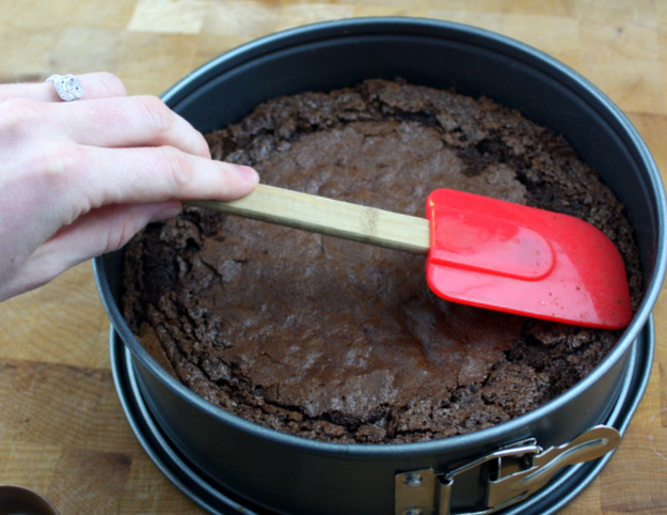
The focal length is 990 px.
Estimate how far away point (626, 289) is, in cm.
41.8
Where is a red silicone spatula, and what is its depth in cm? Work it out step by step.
Location: (474, 249)
Endpoints: (192, 201), (628, 287)
Apparent size = √((628 - 192)² + (287 - 201)²) = 444 px
Actual size ≈ 18.2 cm
Depth = focal length · actual size / apparent size = 990 · 18.2 / 444 = 40.6 cm
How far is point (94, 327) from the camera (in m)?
0.48
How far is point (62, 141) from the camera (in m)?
0.34
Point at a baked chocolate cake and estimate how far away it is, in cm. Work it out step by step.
Location: (353, 294)
Endpoints: (127, 320), (626, 221)
Apparent size = √((626 - 127)² + (320 - 221)²) = 509 px
Actual size ≈ 22.0 cm
Depth = focal length · actual size / apparent size = 990 · 22.0 / 509 = 42.8 cm
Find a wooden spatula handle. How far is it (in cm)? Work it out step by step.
Location: (328, 218)
Endpoints: (189, 201), (428, 235)
Apparent size = √((428 - 189)² + (235 - 201)²) = 241 px
Actual size ≈ 9.5 cm
Depth = focal length · actual size / apparent size = 990 · 9.5 / 241 = 39.0 cm
